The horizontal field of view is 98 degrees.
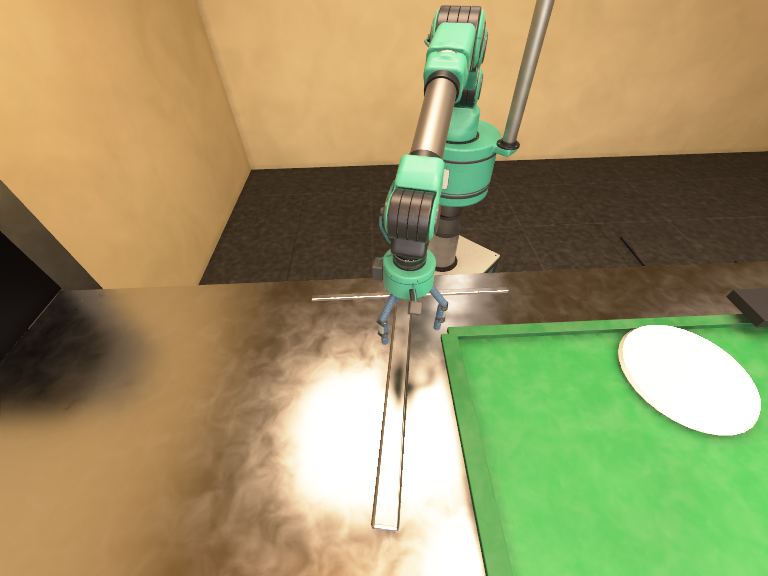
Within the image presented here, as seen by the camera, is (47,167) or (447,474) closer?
(447,474)

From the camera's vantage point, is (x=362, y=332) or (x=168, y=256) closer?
(x=362, y=332)

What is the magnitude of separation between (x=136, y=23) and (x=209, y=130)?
78.3 cm

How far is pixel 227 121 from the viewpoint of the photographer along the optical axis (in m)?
2.855

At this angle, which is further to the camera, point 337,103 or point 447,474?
point 337,103

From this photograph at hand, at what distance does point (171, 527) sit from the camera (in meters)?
0.595

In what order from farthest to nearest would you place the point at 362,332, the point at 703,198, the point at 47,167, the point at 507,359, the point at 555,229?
1. the point at 703,198
2. the point at 555,229
3. the point at 47,167
4. the point at 362,332
5. the point at 507,359

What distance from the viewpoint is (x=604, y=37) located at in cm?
268.0

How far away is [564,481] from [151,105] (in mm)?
2489

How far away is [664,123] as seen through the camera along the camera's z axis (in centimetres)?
320.9

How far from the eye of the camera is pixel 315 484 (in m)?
0.637

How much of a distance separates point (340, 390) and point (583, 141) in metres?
3.694

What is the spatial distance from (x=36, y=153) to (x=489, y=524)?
1.826 m

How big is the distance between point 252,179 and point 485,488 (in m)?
3.328

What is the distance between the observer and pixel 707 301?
3.048 feet

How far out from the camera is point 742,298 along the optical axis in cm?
82.4

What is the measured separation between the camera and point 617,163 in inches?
131.44

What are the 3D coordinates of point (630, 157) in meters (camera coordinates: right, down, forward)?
(2.536, -1.342, 3.420)

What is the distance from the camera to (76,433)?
0.709 metres

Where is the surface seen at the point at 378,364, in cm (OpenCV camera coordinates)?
(-1.3, 18.6, 81.0)

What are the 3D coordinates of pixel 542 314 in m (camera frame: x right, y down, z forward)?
(0.432, 0.072, 0.907)

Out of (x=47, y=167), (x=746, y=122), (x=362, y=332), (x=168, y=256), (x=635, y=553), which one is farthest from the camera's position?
(x=746, y=122)

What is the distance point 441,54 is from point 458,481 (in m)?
0.811
